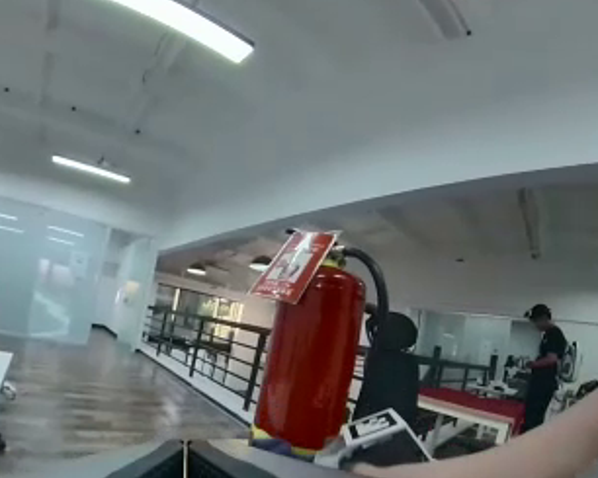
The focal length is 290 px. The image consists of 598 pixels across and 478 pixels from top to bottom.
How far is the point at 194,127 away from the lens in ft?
14.00

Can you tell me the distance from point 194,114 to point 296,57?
5.634 ft

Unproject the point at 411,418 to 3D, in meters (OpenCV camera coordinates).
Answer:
(0.479, 0.658, 1.067)

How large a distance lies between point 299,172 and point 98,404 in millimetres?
3116

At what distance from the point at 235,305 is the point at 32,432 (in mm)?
4540

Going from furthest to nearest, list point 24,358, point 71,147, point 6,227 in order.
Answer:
point 71,147 → point 6,227 → point 24,358

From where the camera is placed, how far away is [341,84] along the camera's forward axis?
10.385ft

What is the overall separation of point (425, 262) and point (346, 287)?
20.880 ft

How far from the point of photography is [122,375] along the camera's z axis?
3063 mm

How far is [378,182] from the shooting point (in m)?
2.62

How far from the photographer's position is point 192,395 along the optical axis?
3110 millimetres

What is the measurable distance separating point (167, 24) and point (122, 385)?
11.517 ft

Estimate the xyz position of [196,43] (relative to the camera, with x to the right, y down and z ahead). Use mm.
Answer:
(-920, -2138, 2874)

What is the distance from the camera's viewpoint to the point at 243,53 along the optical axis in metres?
2.02

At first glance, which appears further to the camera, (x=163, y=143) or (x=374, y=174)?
(x=163, y=143)

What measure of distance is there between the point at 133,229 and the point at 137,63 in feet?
10.69

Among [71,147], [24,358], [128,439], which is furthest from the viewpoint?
[71,147]

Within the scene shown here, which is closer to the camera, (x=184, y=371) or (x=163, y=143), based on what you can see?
(x=184, y=371)

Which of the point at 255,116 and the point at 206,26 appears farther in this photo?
the point at 255,116

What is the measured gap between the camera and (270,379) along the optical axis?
39.7cm

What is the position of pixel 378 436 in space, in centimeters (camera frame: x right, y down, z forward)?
(9.2, 18.9, 27.0)

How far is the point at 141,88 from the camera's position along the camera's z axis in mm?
3443

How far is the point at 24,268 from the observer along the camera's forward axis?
350.3 cm
